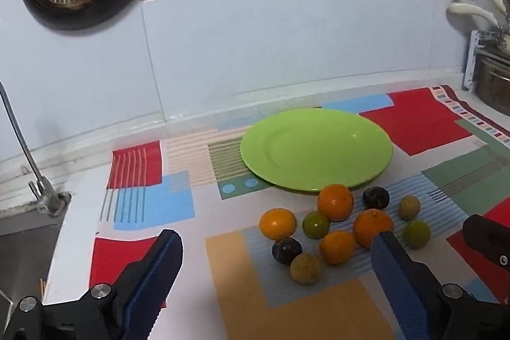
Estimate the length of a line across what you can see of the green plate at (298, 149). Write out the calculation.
Real size ~ 21.7 cm
Edge pixels: (240, 149), (392, 149)
Size in the image = 392 - 240 = 152 px
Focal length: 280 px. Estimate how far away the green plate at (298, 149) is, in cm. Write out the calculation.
Distance from the camera = focal length * real size / size in the image = 280 * 21.7 / 152 = 40.0 cm
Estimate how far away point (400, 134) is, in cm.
45.0
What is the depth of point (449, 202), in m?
0.309
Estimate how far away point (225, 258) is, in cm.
27.3
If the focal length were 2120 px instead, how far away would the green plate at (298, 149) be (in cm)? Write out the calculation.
Distance from the camera = focal length * real size / size in the image = 2120 * 21.7 / 152 = 302.7 cm
